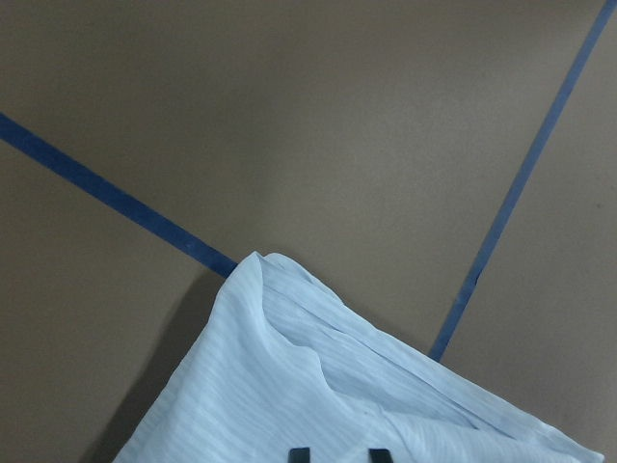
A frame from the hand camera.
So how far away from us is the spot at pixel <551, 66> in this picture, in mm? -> 319
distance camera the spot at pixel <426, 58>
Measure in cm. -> 28.3
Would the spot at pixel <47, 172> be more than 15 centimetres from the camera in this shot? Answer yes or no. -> yes
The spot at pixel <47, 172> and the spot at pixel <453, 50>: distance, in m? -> 0.247
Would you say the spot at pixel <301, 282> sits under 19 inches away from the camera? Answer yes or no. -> yes
